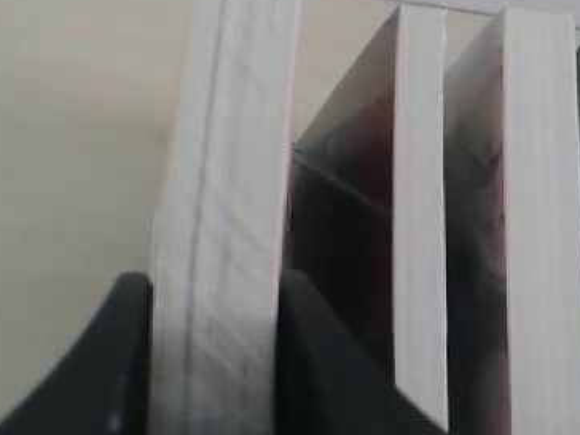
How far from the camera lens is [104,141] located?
1.268ft

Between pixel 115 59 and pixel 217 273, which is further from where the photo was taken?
pixel 115 59

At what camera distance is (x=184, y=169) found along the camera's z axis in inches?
4.03

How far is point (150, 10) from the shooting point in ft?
1.34

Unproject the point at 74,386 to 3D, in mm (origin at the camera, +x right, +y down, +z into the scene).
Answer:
(-21, 17, 79)

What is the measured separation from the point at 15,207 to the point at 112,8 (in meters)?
0.12

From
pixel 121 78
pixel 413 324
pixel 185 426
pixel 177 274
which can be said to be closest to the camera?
pixel 185 426

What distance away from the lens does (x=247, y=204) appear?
103mm

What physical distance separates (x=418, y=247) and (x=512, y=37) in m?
0.06

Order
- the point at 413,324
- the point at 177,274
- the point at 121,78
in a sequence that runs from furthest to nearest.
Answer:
the point at 121,78 > the point at 413,324 > the point at 177,274

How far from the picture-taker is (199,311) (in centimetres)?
10.1

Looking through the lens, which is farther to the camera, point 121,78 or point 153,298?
point 121,78

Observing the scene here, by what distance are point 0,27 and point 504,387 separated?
32.8 centimetres

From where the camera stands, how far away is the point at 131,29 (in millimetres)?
405

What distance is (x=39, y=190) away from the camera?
1.231 feet

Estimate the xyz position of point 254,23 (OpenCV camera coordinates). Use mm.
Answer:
(-5, -27, 108)

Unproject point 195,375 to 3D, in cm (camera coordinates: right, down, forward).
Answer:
(-1.1, 1.8, 9.3)

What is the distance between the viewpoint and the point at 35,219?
37.1 centimetres

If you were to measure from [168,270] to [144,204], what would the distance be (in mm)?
285

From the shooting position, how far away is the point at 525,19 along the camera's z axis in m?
0.19

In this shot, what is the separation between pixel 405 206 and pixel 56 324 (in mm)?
233

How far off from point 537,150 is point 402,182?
0.03 meters

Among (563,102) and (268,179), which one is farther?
(563,102)
